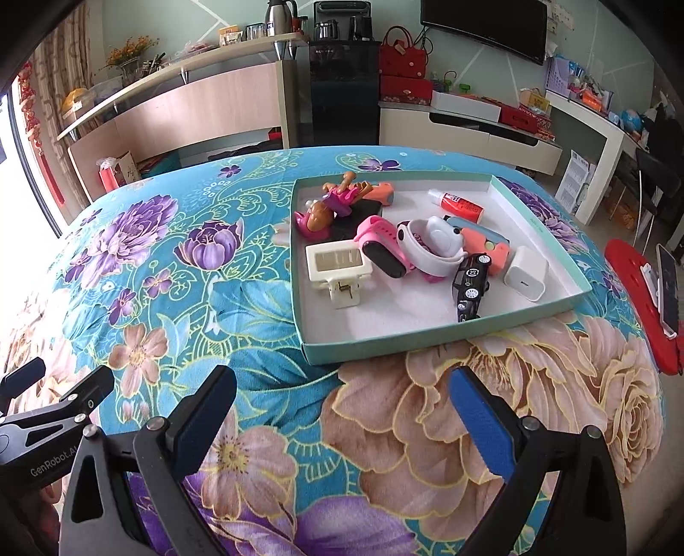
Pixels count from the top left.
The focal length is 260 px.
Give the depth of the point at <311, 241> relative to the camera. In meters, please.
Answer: Around 0.26m.
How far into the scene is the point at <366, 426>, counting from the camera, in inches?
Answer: Around 6in.
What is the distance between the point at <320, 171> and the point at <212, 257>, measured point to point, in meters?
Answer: Around 0.21m.
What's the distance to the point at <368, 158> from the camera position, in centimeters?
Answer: Around 39cm.
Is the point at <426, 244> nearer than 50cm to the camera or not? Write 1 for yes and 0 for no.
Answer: 1
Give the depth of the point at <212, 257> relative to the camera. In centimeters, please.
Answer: Around 26cm.
